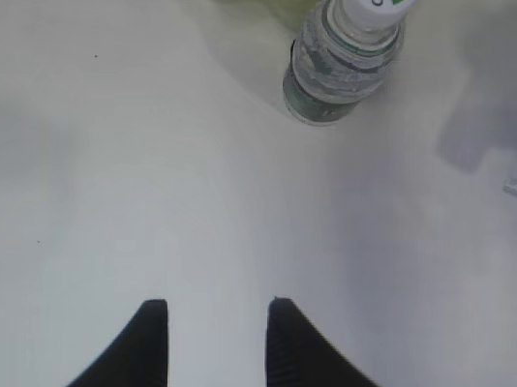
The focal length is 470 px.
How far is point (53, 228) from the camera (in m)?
0.403
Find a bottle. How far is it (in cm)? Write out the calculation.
Position in the image: (346, 49)
Endpoints: (302, 27), (387, 71)
Size in pixels = √((387 − 302)² + (71 − 27)²) = 96 px
Real size ≈ 5.5 cm
Distance = focal length × real size ÷ size in pixels = 470 × 5.5 ÷ 96 = 26.9 cm
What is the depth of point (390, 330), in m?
0.378
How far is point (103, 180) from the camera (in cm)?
40.0
